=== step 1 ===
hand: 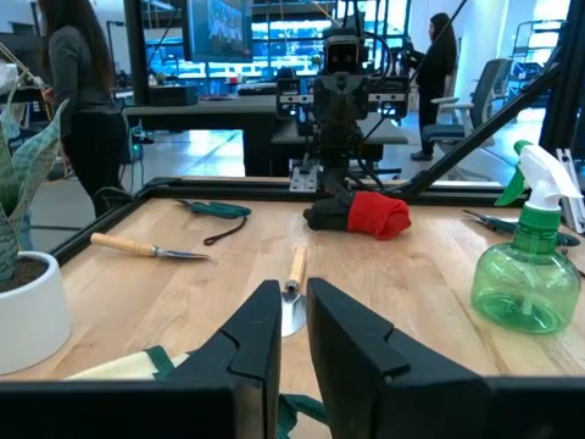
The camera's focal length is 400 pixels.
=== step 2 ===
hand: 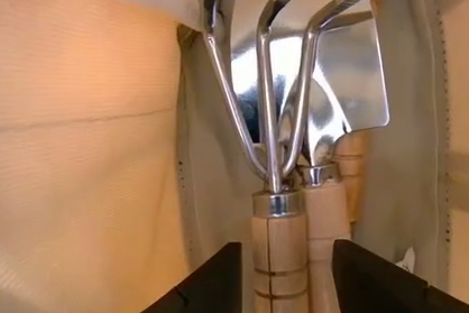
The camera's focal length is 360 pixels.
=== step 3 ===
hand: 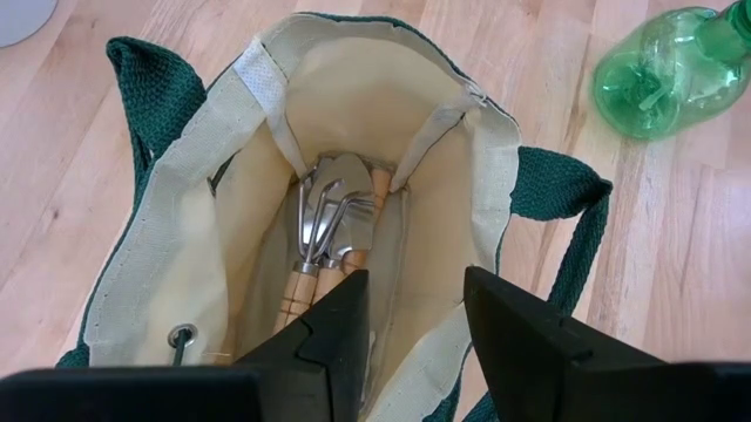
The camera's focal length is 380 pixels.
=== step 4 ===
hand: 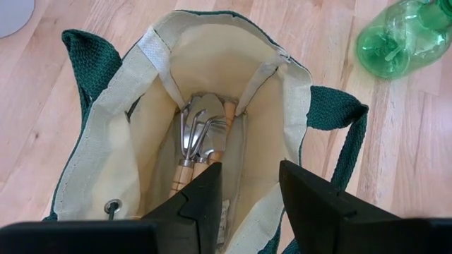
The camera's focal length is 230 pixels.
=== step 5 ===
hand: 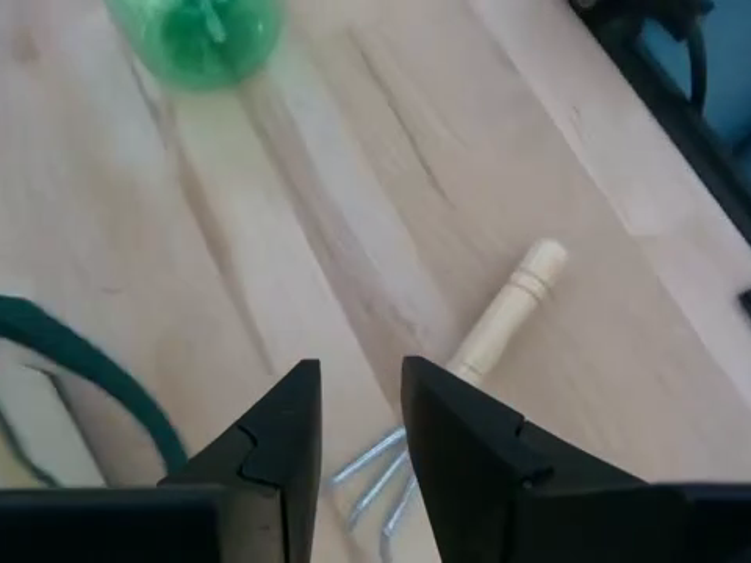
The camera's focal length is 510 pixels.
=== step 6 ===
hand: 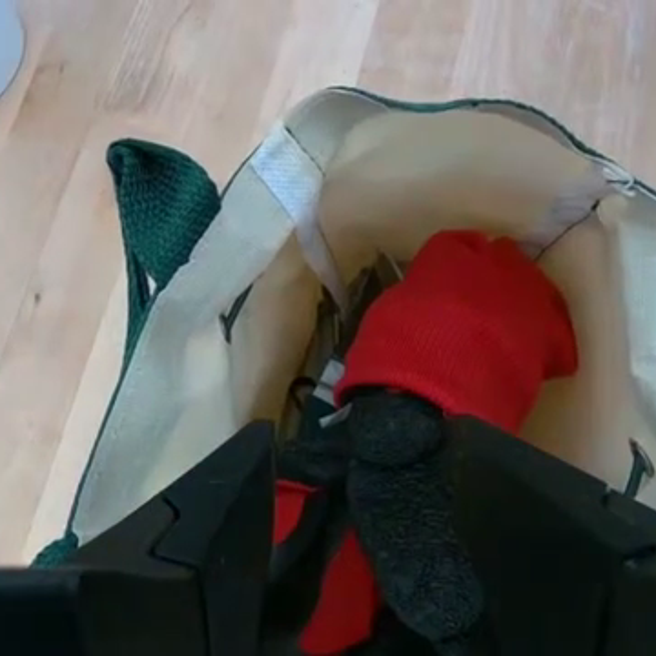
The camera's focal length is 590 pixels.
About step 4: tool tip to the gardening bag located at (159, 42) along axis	4.8 cm
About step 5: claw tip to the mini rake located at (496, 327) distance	14.0 cm
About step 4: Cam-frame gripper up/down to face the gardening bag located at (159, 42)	up
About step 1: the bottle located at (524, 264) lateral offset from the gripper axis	right by 24.4 cm
